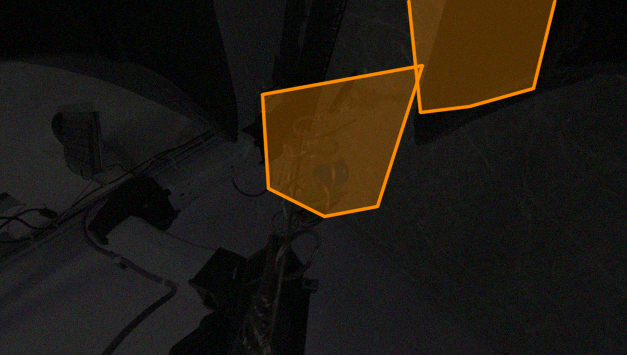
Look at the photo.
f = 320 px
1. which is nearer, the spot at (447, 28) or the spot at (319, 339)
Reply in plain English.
Of the spot at (447, 28) and the spot at (319, 339), the shallower in depth is the spot at (447, 28).
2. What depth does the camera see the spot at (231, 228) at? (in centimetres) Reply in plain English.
From the lens, the spot at (231, 228) is about 85.9 cm away.
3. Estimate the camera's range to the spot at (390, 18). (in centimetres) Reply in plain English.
The camera is separated from the spot at (390, 18) by 48.5 cm.
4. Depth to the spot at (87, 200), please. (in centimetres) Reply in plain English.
The depth of the spot at (87, 200) is 77.9 cm.
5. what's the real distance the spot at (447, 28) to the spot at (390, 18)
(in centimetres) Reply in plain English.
The distance separating the spot at (447, 28) and the spot at (390, 18) is roughly 42.3 cm.
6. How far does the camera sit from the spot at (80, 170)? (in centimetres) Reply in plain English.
The distance from the camera to the spot at (80, 170) is 85.2 cm.
